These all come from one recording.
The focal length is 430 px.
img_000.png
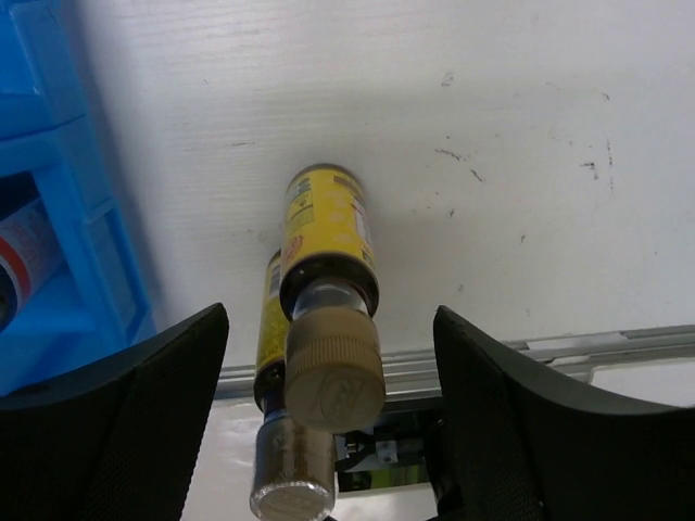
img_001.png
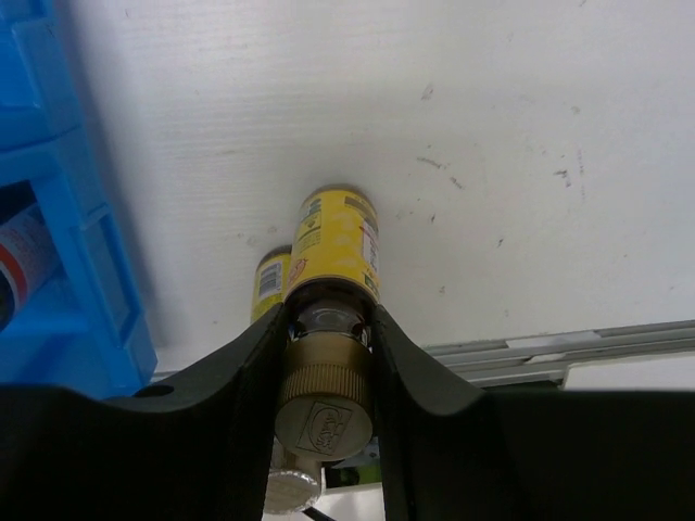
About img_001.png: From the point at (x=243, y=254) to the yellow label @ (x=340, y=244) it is 11.5 cm.
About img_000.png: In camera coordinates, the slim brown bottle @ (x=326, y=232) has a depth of 16.4 cm.
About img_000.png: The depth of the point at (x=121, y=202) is 23.9 cm.
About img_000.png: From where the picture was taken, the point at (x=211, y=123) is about 22.1 cm away.
